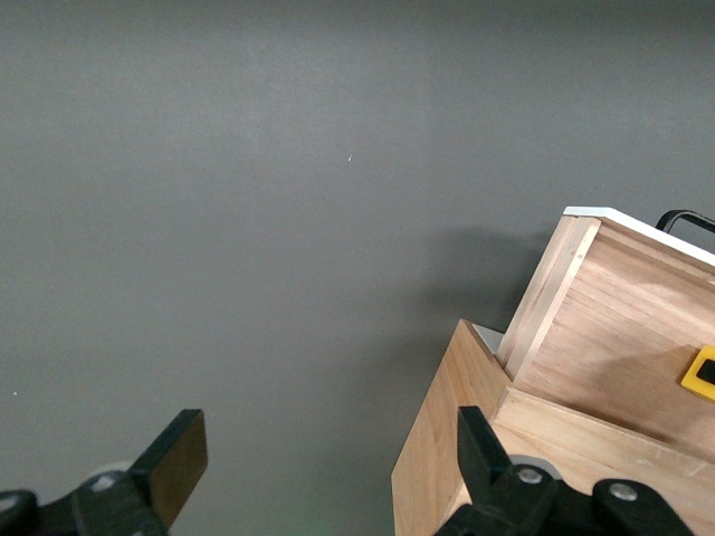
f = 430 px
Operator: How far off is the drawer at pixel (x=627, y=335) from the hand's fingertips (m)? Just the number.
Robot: 0.404
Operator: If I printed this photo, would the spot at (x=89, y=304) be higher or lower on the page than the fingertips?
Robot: higher
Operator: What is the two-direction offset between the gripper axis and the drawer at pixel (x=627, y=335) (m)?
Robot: right 0.287; down 0.028
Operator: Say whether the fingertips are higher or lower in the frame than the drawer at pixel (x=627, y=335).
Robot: lower
